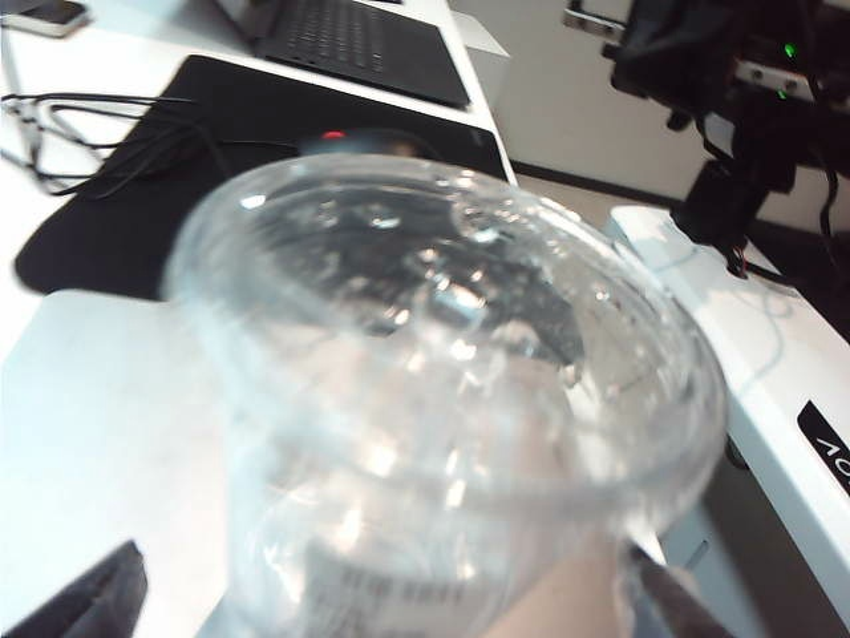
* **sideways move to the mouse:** left: 0.058 meters
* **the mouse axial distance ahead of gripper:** 0.373 meters
